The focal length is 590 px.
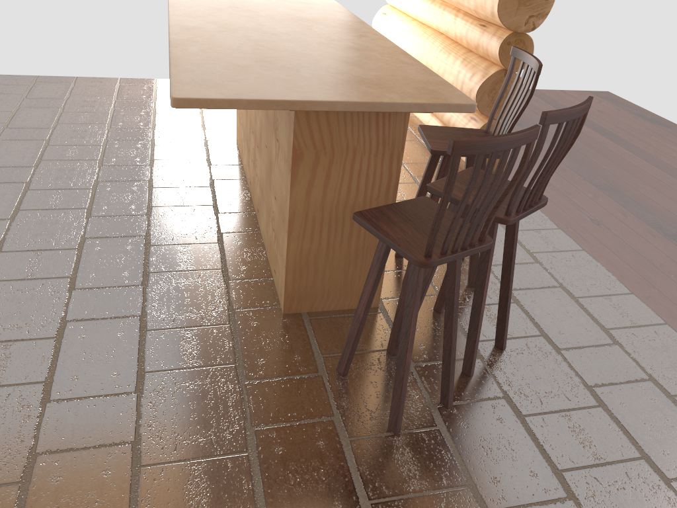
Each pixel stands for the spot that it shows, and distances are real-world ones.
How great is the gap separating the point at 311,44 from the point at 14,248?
6.78ft

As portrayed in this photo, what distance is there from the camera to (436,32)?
5.72m

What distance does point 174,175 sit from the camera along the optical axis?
14.6ft

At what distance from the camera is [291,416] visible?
8.23ft

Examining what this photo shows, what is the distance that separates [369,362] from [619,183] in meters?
3.47

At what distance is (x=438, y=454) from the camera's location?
2408 mm

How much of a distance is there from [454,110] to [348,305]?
1.27 m

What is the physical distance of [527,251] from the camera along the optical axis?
3.96 meters

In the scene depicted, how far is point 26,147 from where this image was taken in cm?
462

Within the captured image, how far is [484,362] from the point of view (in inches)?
115

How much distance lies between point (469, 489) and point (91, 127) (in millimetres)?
4387

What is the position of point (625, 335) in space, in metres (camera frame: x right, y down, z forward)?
(1.59, 0.45, 3.24)

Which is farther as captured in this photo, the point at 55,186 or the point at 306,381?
the point at 55,186

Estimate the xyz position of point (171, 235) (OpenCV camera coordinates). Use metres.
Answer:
(-1.05, -0.11, 3.69)

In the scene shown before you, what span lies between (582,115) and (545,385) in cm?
129

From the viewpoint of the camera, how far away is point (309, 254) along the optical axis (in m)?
2.96

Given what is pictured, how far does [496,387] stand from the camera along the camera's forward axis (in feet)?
9.13

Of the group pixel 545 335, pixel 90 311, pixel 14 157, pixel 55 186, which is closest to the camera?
pixel 90 311

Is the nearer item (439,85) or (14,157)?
(439,85)

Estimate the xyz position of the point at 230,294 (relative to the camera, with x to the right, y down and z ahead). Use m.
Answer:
(-0.59, 0.22, 3.22)

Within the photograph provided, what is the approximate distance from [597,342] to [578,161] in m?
2.88

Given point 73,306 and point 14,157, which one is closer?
point 73,306

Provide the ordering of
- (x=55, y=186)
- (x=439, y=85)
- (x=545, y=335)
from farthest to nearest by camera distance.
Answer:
(x=55, y=186)
(x=545, y=335)
(x=439, y=85)
